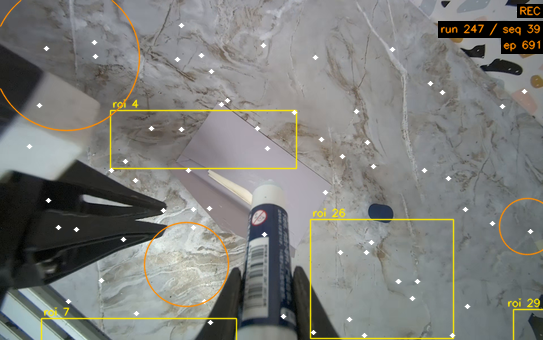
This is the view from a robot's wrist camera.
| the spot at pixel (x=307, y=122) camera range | 31.2 centimetres. |
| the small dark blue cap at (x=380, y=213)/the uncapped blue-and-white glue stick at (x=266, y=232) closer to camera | The uncapped blue-and-white glue stick. |
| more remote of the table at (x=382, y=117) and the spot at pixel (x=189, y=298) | The table at (x=382, y=117). |
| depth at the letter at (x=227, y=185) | 29.0 centimetres. |
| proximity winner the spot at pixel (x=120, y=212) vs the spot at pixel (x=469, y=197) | The spot at pixel (x=120, y=212). |
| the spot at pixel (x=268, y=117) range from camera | 30.6 centimetres. |
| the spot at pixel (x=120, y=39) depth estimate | 29.3 centimetres. |
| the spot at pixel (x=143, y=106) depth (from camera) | 28.8 centimetres. |
